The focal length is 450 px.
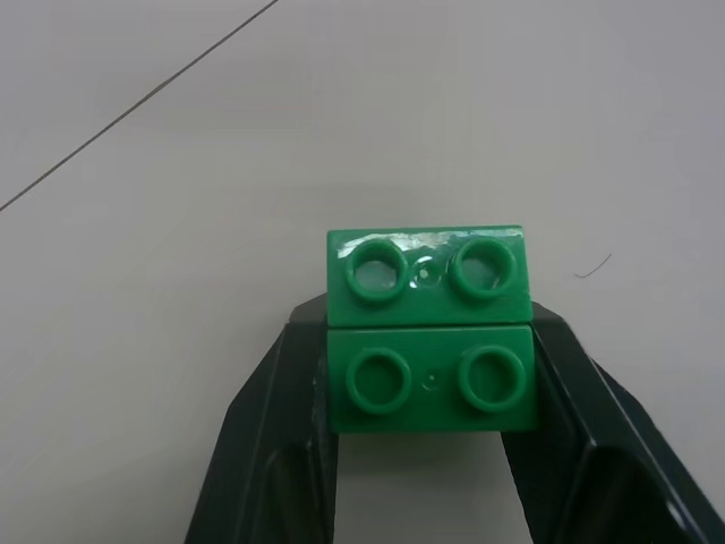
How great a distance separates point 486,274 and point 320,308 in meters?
0.031

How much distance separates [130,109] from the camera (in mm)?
140

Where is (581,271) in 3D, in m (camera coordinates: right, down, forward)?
(0.055, -0.001, 0.112)

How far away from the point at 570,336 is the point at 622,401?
0.014 metres

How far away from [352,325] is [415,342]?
0.011 m

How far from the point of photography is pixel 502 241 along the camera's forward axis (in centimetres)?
7.5

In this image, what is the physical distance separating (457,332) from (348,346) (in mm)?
18

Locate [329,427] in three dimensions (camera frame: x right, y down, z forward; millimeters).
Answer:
(-5, 24, 70)

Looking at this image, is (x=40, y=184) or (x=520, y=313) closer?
(x=520, y=313)

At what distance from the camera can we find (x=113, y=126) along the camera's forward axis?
138 millimetres

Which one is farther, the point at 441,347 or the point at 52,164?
the point at 52,164

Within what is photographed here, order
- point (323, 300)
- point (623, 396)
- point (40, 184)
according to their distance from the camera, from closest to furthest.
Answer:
1. point (623, 396)
2. point (323, 300)
3. point (40, 184)

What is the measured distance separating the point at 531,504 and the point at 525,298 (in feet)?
0.113

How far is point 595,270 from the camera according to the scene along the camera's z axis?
11.2 centimetres

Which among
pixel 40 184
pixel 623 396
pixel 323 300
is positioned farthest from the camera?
pixel 40 184

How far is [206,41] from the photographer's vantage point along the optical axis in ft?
0.482

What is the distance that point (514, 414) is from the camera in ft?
0.228

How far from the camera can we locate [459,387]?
2.74 inches

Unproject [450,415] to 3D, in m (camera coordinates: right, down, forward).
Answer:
(0.014, 0.022, 0.070)

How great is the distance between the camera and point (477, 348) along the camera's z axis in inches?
2.76

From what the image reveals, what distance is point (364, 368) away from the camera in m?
0.072

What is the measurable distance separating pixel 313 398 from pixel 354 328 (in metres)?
0.016
